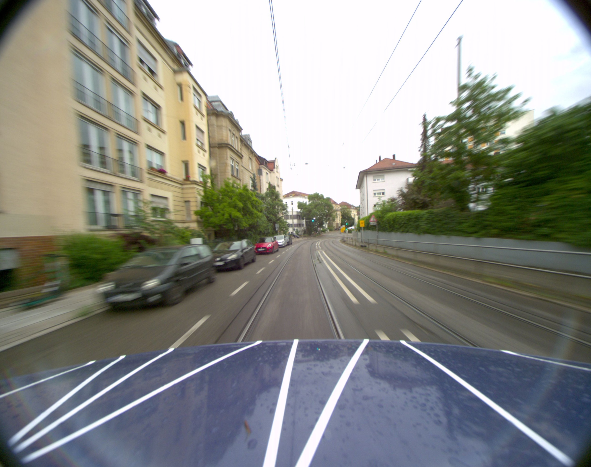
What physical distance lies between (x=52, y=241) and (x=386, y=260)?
46.9 ft

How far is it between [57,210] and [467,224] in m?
18.5

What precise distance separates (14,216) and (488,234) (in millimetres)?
18741

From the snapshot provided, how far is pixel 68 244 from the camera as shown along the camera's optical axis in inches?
305

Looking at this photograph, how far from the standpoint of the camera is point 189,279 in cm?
570

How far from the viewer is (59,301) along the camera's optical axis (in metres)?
5.75

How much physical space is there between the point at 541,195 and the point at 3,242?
61.2 feet

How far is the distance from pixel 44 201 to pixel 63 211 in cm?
69

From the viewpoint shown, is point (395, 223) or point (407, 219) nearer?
point (407, 219)

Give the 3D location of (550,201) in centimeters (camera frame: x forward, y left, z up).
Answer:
(655, -802, 110)

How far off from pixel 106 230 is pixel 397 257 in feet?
50.3

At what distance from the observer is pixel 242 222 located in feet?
57.9

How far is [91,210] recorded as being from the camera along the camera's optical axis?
9.83 metres

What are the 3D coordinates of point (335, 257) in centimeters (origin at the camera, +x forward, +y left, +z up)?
(1393, -258, -144)

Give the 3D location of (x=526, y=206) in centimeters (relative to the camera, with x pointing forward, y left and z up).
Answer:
(731, -810, 103)

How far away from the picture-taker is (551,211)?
652 cm

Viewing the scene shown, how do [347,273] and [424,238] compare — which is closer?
[347,273]

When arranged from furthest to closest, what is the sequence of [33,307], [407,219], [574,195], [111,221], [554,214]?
[407,219]
[111,221]
[554,214]
[574,195]
[33,307]

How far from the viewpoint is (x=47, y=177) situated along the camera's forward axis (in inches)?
347

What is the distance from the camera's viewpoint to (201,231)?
16.8 metres

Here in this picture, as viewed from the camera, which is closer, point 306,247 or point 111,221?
point 111,221

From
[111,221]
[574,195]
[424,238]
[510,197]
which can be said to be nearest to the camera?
[574,195]

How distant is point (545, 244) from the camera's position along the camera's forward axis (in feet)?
21.9
